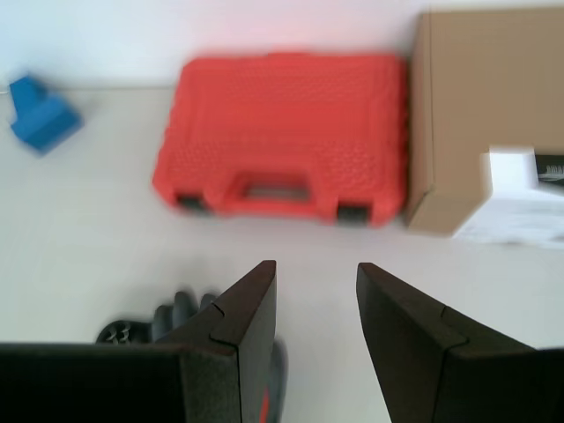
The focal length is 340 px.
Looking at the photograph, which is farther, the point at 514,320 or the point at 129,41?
the point at 129,41

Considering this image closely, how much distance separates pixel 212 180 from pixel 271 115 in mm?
96

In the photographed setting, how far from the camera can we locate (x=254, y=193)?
1.276 ft

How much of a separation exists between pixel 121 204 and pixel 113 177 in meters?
0.041

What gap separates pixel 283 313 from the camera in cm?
37.1

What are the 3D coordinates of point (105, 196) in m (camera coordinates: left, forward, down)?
(0.234, 0.436, -0.021)

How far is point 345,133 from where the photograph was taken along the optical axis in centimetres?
35.7

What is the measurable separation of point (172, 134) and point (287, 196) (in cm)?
14.7

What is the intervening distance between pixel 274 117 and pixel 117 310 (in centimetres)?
28.2

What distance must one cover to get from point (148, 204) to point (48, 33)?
0.798 feet

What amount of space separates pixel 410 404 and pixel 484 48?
0.352 meters

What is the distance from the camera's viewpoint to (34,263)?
0.419 metres

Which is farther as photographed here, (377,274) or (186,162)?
(186,162)

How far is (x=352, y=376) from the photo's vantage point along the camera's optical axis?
1.132 ft

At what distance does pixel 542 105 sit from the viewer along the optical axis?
29.0cm

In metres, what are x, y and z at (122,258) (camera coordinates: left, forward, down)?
(0.198, 0.409, 0.054)

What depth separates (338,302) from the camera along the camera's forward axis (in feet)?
1.206

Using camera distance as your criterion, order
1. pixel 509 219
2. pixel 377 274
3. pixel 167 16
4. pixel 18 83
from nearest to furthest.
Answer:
pixel 377 274 → pixel 509 219 → pixel 167 16 → pixel 18 83

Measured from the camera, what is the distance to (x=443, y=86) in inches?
12.18

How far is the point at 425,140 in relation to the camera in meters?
0.296

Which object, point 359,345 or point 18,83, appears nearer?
point 359,345

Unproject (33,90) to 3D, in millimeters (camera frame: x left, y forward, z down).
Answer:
(344, 458, -166)

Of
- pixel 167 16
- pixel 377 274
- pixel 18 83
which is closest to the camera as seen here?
pixel 377 274
